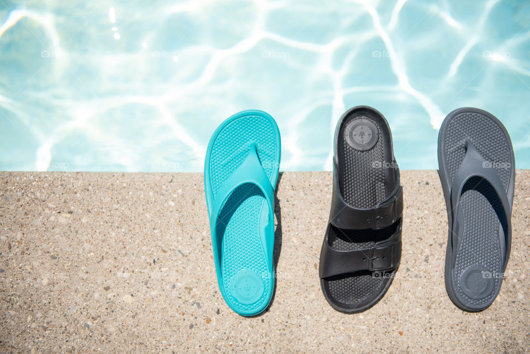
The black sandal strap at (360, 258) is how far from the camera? Estimated at 0.410 m.
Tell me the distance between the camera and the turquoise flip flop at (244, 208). Close to 0.428 m.
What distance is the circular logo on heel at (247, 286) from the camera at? Maybe 0.416 m.
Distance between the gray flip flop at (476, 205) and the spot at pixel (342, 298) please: I get 0.224 m.
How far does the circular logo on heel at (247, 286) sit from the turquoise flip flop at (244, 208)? It comes to 0.102 m.
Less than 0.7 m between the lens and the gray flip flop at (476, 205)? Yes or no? Yes
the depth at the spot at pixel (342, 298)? 0.420 m or so.
